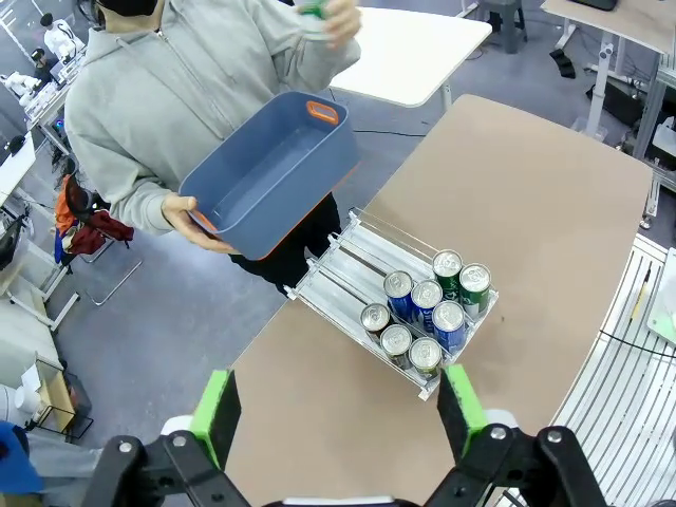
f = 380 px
Q: Tell me the distance between the green can at (475, 275) and the blue bin at (245, 182). (in centimeters) Round it. Answer in a sentence.
A: The vector from the green can at (475, 275) to the blue bin at (245, 182) has a length of 47 centimetres.
Q: How about the blue can at (447, 316), does it exceed 10 centimetres across? (yes/no)
A: no
Q: Between the blue bin at (245, 182) and the blue can at (447, 316), which is at greater depth? Answer in a sentence.
A: Of the blue bin at (245, 182) and the blue can at (447, 316), the one farther from the camera is the blue bin.
